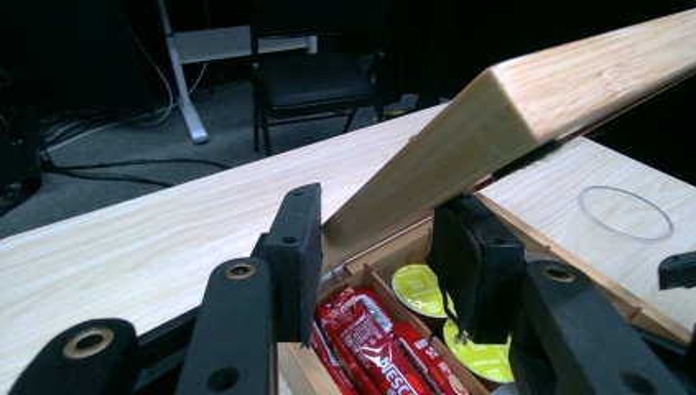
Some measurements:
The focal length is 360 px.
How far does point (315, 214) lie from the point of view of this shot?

9.2 cm

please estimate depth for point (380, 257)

27.7 cm

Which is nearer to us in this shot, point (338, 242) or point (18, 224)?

point (338, 242)

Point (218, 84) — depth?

226.4 cm

